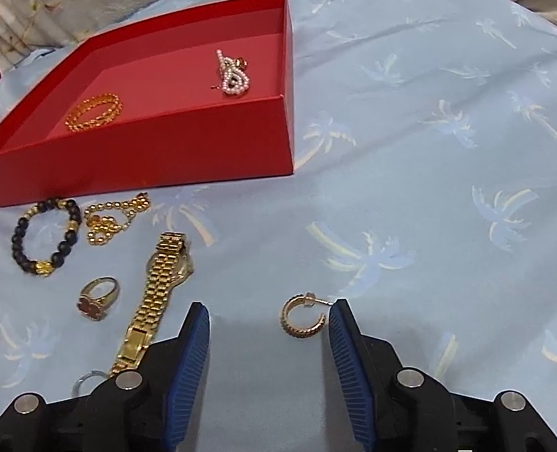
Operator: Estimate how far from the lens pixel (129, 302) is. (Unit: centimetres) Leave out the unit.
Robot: 15.3
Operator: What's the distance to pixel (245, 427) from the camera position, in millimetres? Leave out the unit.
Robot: 111
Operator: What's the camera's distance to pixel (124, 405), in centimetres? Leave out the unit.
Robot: 6.7
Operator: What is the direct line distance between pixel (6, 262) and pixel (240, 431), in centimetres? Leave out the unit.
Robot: 18.6
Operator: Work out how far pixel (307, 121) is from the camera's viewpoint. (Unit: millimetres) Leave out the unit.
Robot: 228
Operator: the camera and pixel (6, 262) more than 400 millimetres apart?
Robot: no
